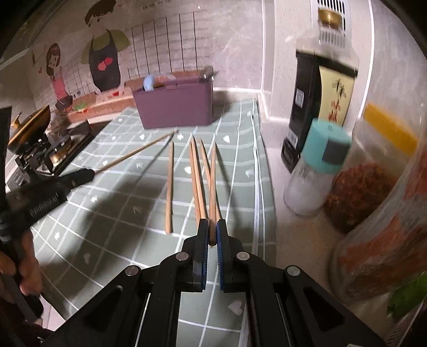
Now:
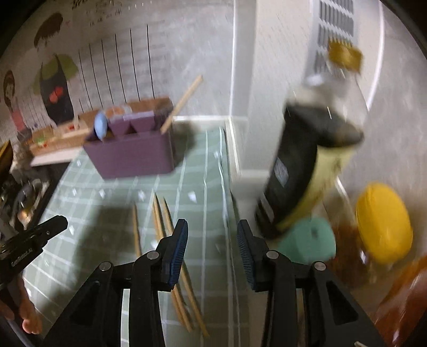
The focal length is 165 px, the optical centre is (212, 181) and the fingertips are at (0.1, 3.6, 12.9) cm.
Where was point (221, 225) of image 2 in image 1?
[251, 157]
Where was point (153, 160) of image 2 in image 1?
[195, 110]
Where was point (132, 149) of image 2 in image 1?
[176, 97]
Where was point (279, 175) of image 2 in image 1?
[298, 100]
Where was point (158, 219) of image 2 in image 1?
[194, 152]
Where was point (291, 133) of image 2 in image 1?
[301, 66]
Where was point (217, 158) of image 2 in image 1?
[249, 115]
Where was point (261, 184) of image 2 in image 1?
[287, 128]
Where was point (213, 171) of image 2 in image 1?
[245, 124]
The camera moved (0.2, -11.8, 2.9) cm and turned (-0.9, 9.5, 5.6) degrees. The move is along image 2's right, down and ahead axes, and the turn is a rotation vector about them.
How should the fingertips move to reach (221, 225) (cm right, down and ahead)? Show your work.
Same point in image 1: (251, 157)
Lens distortion: small
Without the rotation = (251, 157) rotated by (0.9, -9.5, -5.6) degrees = (220, 153)
Disparity in y = 153 - 225 = -72 px
Pixels from centre = 153 - 181 = -28 px
Depth = (focal length * move down - pixels from centre * move ahead) / disparity = (165 * (-11.8) - (-28) * 2.9) / (-72) = (-1947 - (-81.2)) / (-72) = -1865.8 / (-72) = 25.9 cm
Right of the camera ~ 1.4 cm
Down from the camera ~ 7.2 cm
Offset = (right, down, depth) - fingertips = (1.4, 7.2, 25.9) - (0.1, 3.6, 12.9) = (1.3, 3.6, 13.0) cm
If I closed now, would that point be between the fingertips? no
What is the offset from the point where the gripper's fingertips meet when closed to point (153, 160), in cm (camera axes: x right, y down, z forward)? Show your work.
Same point in image 1: (195, 110)
Lens distortion: too large to triangulate
Depth by eye ~ 30.2 cm
Right of the camera ~ -11.4 cm
Down from the camera ~ -3.9 cm
Offset = (right, down, depth) - fingertips = (-11.4, -3.9, 30.2) - (0.1, 3.6, 12.9) = (-11.5, -7.5, 17.3) cm
If I closed now, would that point be between the fingertips? no
